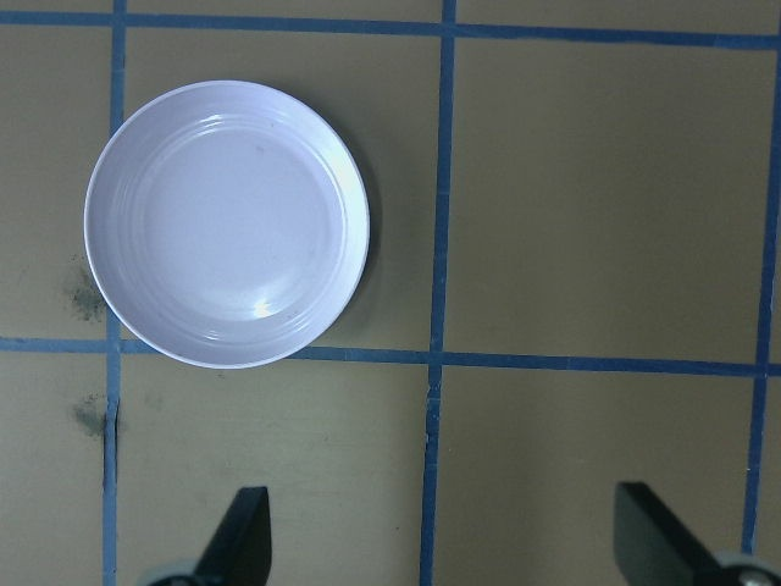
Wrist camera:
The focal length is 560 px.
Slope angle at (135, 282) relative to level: 34°
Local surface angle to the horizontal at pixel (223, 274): 1°
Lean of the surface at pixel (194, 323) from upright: 67°
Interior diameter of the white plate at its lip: 187mm
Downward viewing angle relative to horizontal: 87°
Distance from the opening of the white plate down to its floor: 23mm
